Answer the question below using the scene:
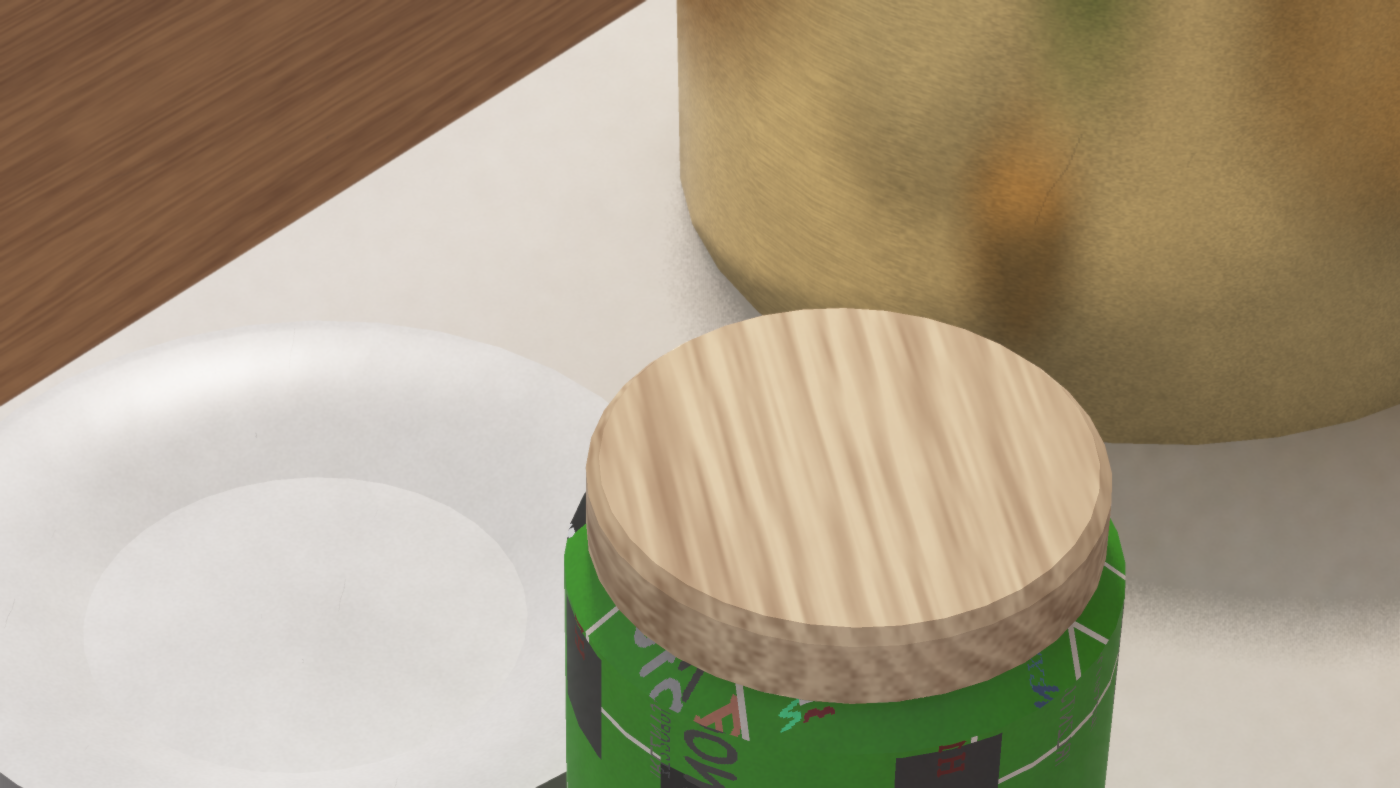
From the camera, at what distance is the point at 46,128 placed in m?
2.321

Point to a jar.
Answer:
[842,567]

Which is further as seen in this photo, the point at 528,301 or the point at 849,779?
the point at 528,301

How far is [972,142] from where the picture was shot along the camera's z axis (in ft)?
2.499

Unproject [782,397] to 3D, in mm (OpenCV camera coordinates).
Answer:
(13, 1, 616)

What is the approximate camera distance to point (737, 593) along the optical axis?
580mm

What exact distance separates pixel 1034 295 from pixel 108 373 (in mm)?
182

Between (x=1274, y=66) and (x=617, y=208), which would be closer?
(x=1274, y=66)

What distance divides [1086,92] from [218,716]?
7.80 inches

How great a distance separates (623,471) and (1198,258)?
0.202 metres

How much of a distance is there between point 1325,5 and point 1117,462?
10.9 cm

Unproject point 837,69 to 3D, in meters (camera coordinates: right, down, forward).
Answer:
(0.027, -0.063, 0.772)

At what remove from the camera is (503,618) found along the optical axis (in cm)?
75.0

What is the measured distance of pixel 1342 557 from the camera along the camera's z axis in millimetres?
773

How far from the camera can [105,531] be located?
764mm

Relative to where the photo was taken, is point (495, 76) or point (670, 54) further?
point (495, 76)

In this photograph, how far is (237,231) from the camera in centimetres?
224.4

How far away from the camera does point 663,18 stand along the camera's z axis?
0.918 meters
